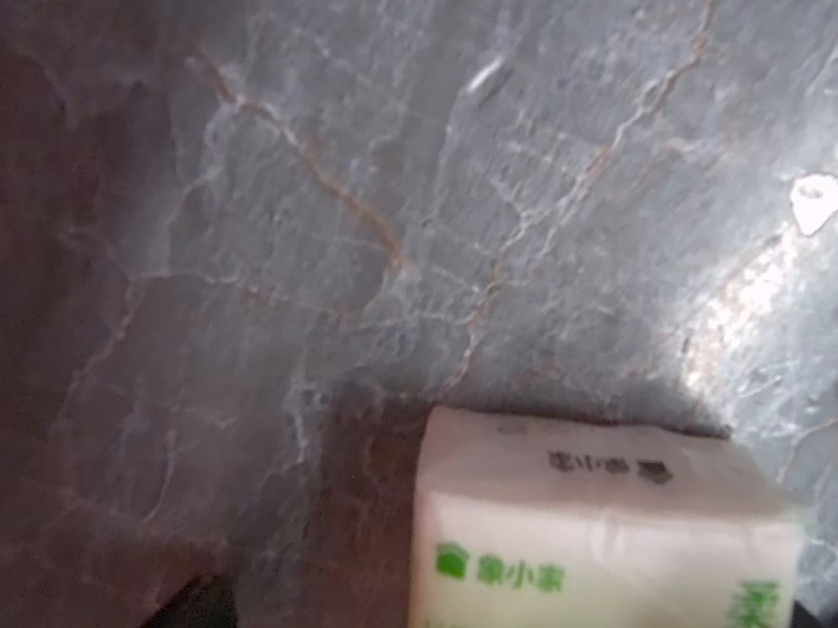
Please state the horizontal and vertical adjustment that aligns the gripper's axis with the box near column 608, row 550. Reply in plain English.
Needs 1.6 centimeters to the right and 3.1 centimeters up to point at the box near column 608, row 550.
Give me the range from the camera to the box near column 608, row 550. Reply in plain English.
The depth is 6.7 centimeters.
